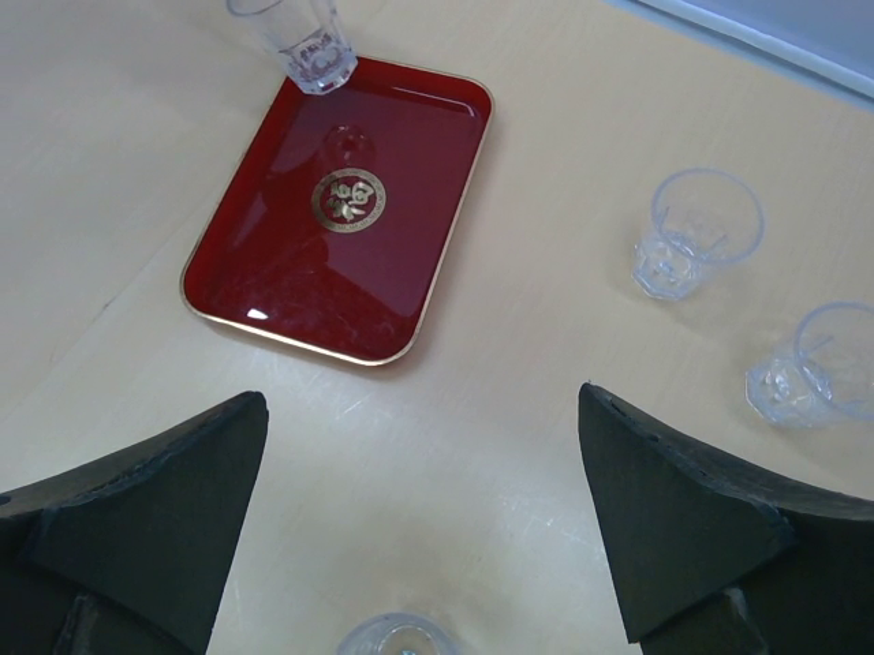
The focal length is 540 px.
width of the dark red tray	6.4 inches
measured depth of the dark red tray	14.9 inches
